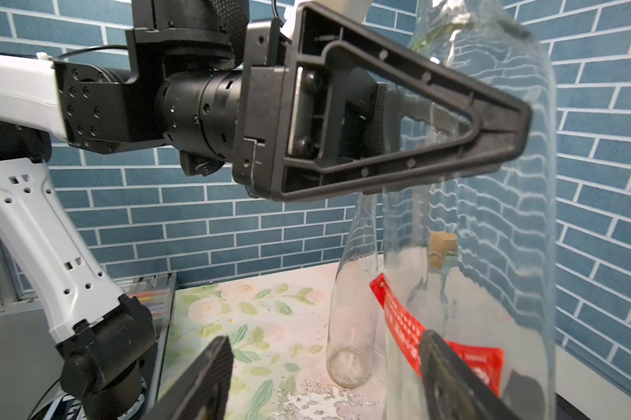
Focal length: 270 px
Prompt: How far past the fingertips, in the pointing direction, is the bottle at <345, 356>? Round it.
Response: roughly 0.21 m

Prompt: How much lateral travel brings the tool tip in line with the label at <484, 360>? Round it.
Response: 0.06 m right

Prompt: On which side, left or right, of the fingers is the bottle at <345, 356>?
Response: right

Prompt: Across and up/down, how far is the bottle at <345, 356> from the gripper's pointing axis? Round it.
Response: 0.04 m right / 0.33 m down

